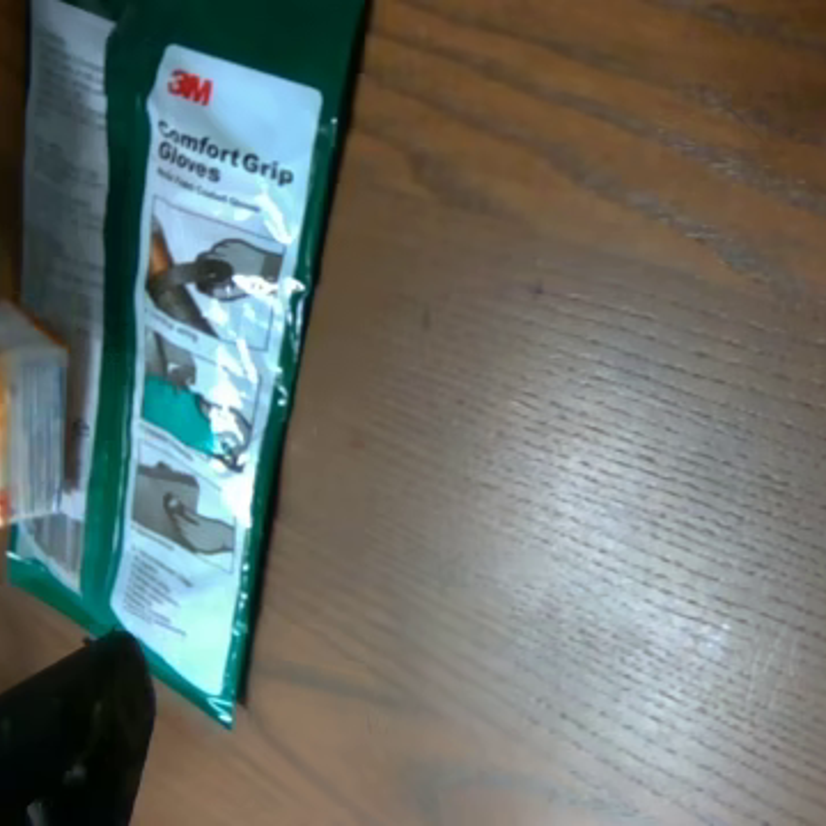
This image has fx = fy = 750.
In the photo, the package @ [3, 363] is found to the left of the gripper.
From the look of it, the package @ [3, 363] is 0.259 m from the camera.
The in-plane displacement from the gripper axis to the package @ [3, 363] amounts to 0.177 m left and 0.022 m down.
